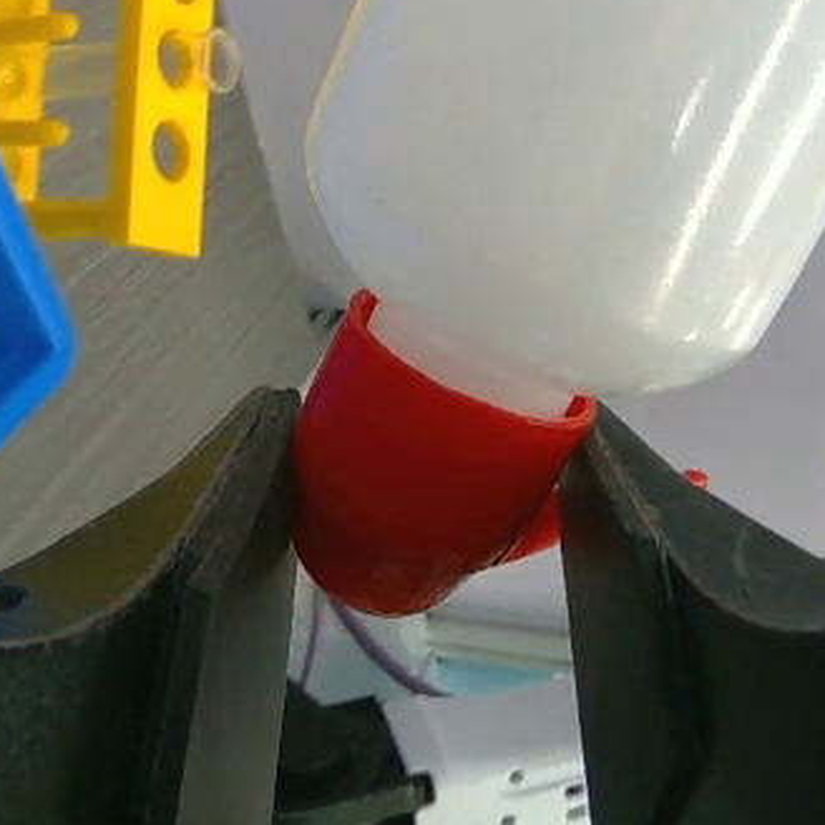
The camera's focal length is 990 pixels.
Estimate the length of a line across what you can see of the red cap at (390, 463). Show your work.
Actual size ≈ 3.8 cm
Endpoints: (300, 420), (551, 542)
Size in pixels = √((551 − 300)² + (542 − 420)²) = 279 px
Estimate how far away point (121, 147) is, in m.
0.33
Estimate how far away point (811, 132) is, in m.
0.09
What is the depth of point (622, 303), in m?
0.10
